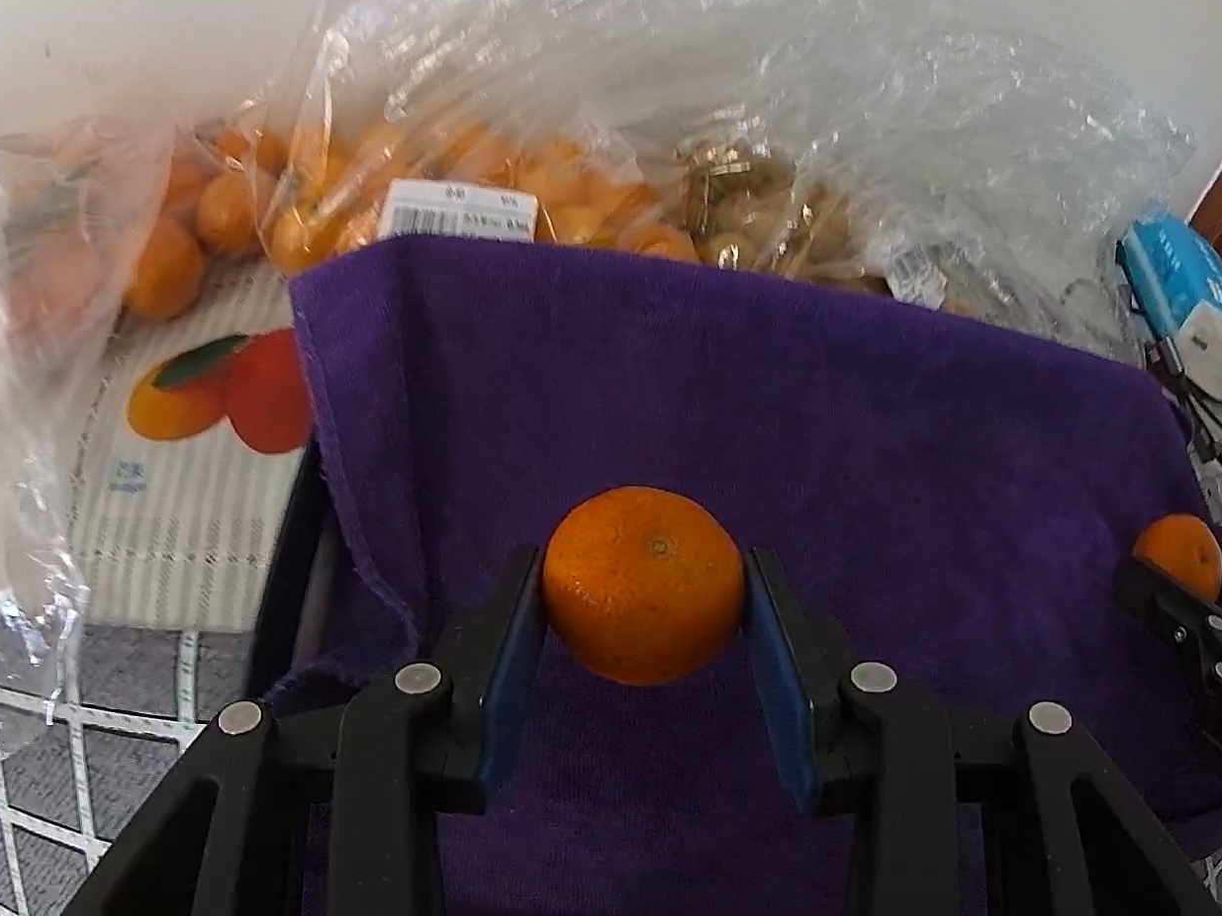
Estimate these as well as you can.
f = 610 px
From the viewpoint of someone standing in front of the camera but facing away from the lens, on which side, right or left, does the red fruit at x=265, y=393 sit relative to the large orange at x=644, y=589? left
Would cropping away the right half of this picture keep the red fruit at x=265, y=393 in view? yes
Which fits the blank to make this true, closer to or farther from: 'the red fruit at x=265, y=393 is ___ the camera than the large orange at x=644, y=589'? farther from
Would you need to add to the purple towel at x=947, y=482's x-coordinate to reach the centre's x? no
